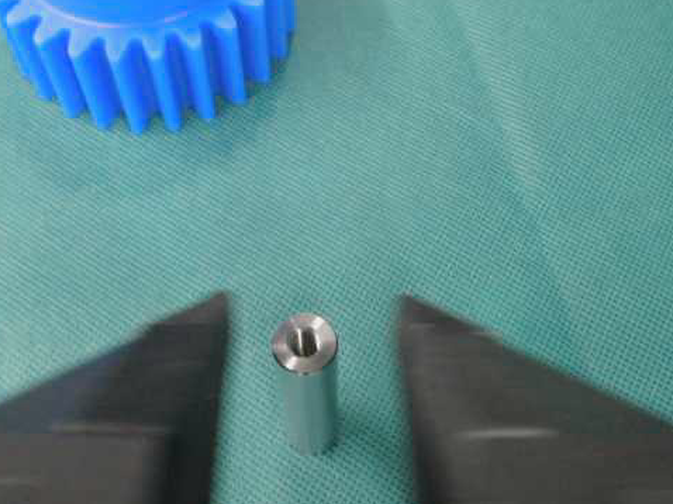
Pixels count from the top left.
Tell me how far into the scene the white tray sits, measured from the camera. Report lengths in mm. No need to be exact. Not in this picture.
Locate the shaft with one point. <306, 382>
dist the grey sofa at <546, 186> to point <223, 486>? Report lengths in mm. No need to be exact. No grey sofa in view.
